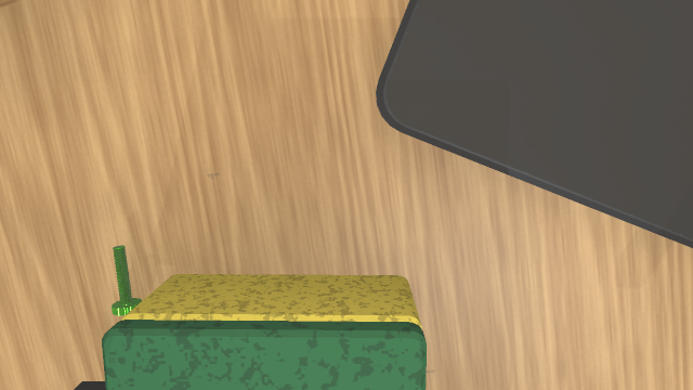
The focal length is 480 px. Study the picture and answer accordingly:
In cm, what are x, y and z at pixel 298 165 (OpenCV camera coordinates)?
(-1.2, -0.7, 12.1)

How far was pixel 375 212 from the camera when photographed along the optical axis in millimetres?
122

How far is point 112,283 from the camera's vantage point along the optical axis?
0.127 m

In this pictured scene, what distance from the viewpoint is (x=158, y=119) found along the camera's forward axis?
0.120 meters

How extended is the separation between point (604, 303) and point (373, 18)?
9.3 centimetres

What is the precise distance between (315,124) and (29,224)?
79mm

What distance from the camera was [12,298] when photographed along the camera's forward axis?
12.9 cm

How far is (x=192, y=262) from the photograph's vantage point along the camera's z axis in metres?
0.126

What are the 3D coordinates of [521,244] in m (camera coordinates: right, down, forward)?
(0.044, 0.013, 0.122)

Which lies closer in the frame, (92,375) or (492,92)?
(492,92)

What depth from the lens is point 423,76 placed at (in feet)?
0.355

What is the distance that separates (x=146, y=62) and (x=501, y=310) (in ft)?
0.358

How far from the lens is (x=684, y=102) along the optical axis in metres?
0.108

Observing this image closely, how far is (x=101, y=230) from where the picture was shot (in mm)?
125

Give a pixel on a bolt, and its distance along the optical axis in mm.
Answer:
(122, 284), 122 mm

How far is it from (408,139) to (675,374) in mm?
94
